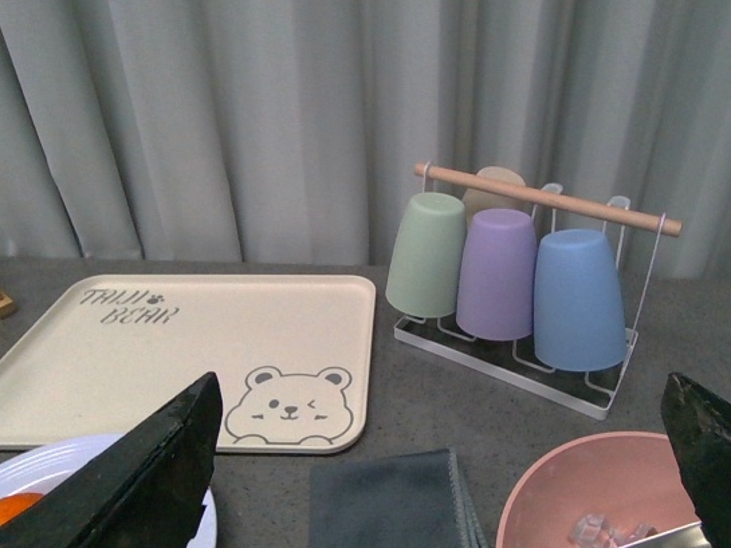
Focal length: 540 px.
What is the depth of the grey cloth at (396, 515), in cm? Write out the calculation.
Actual span ≈ 11.9 cm
Endpoints: (310, 515), (475, 515)
Span in the image = 475 - 310 = 165 px
Distance = focal length × actual span / span in the image = 540 × 11.9 / 165 = 38.9 cm
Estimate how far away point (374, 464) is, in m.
0.417
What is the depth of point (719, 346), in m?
0.567
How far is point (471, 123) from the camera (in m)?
0.667
